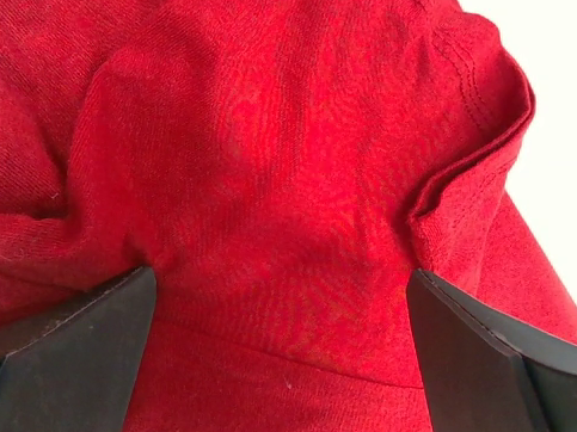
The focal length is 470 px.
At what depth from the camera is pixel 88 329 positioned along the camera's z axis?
104 millimetres

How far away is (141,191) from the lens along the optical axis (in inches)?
5.46

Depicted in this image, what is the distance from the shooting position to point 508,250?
172 mm

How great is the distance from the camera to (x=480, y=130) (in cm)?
15.7

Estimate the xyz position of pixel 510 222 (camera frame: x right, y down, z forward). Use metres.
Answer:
(0.083, 0.003, 0.171)

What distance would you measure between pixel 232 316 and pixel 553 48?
17.2 centimetres

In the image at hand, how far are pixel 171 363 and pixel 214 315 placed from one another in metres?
0.02

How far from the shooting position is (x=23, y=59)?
0.403ft

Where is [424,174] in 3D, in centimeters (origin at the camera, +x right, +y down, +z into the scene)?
(4.6, -1.4, 15.5)

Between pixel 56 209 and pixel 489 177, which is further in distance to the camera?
pixel 489 177

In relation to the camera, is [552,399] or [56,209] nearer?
[552,399]

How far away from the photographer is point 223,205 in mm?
142

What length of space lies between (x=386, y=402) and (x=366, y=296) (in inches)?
1.55

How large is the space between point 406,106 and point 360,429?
0.11 m

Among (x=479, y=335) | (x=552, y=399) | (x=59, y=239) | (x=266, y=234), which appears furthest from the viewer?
(x=266, y=234)

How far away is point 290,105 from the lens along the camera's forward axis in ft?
0.46

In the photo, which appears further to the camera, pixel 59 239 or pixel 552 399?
pixel 59 239

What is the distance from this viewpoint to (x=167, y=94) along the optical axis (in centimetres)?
13.3

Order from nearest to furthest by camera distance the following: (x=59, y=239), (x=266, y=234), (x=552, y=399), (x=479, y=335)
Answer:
1. (x=552, y=399)
2. (x=479, y=335)
3. (x=59, y=239)
4. (x=266, y=234)

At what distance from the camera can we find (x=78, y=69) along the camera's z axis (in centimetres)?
12.8

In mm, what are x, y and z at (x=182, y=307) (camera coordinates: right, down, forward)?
(-34, 29, 148)

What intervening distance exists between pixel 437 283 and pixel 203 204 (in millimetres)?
72
